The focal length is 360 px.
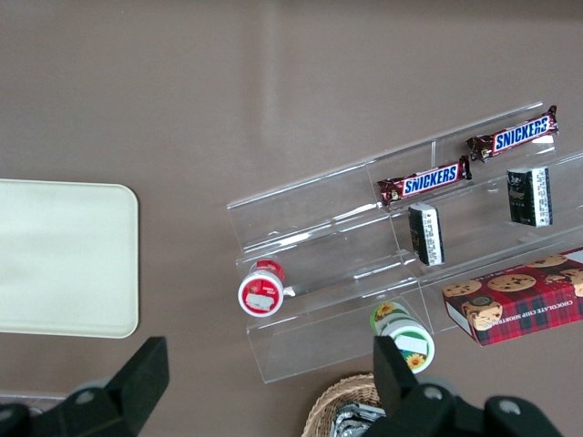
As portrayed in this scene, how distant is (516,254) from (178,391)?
1.919 feet

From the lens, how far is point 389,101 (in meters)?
0.565

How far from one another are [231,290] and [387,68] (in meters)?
0.435

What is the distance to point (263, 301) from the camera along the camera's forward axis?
42.4cm

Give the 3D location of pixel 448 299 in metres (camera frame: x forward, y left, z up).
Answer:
(0.422, -0.176, -0.098)

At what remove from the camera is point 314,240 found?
583mm

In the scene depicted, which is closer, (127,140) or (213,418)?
(127,140)

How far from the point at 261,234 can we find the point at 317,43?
0.311 meters

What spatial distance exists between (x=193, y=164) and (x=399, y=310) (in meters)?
0.387

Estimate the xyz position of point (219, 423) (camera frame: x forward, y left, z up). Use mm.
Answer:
(631, 135, -362)

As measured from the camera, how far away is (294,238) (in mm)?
582

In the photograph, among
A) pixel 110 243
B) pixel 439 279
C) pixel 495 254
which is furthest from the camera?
pixel 110 243

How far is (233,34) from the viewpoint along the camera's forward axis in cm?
55.9

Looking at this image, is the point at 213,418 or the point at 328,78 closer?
the point at 328,78

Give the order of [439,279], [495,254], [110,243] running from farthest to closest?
1. [110,243]
2. [495,254]
3. [439,279]

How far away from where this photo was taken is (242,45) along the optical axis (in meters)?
0.561

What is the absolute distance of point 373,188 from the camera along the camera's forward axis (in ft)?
1.892

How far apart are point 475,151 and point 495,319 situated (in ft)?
0.878

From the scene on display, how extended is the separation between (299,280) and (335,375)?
0.585 feet

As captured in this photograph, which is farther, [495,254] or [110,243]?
[110,243]

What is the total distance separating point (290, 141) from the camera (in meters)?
0.573

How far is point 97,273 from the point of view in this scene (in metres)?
0.607

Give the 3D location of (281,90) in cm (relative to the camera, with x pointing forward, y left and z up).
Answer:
(56.7, 2.4, 19.7)
